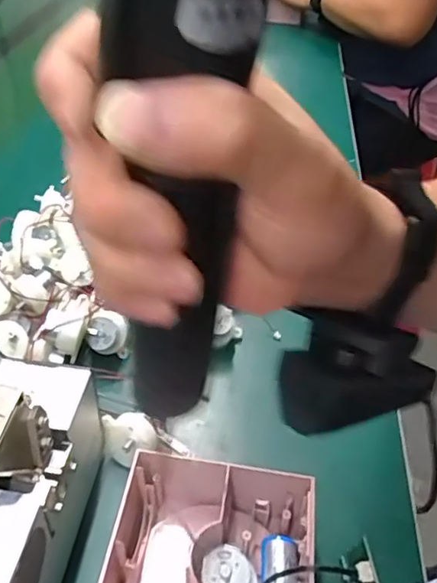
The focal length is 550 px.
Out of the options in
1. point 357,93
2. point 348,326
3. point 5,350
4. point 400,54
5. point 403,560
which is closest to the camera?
point 348,326

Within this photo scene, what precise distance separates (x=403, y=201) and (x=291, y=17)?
0.996 metres

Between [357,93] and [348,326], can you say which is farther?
[357,93]

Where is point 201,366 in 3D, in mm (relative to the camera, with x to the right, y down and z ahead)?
(-7, 29, 228)

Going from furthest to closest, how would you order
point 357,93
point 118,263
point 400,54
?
point 357,93
point 400,54
point 118,263

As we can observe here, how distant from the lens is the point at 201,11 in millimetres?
120

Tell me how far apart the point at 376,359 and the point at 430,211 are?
62 mm

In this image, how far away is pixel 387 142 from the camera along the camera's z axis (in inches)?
42.52

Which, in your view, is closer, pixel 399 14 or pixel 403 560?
pixel 403 560

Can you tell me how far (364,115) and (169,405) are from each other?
943 millimetres

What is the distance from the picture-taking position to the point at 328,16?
95.0 cm

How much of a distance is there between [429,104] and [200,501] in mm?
906

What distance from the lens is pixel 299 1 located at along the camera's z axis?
1.031 m

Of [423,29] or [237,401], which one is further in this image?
[423,29]

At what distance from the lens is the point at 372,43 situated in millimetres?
943

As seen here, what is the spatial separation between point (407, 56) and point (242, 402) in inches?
31.64

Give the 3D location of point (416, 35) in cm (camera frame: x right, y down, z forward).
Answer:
(32.9, -42.2, 87.6)

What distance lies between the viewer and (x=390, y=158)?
43.90 inches

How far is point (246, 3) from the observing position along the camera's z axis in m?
0.124

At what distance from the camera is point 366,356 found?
223mm

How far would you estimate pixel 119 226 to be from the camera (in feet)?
0.508

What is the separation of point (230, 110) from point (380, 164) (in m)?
1.077

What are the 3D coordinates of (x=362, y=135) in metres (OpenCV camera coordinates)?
(0.284, -0.307, 1.065)
